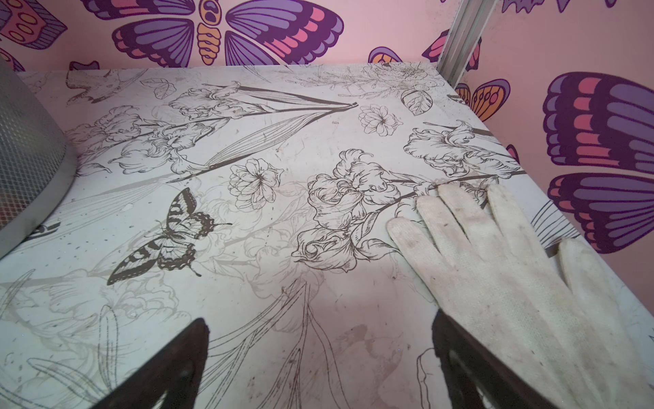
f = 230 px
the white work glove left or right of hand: right
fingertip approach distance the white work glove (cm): 4.3
